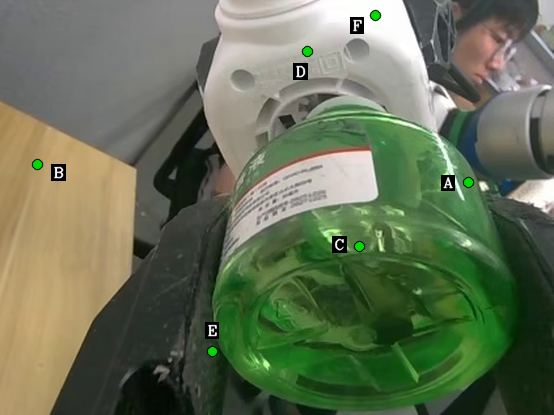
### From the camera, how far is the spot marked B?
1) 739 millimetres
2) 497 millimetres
2

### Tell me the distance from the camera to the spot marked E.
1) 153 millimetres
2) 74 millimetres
2

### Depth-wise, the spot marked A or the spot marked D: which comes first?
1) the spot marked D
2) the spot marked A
2

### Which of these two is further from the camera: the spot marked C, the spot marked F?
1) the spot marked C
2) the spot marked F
2

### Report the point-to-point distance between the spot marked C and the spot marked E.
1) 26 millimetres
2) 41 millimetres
1

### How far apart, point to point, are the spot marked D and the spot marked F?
16 millimetres

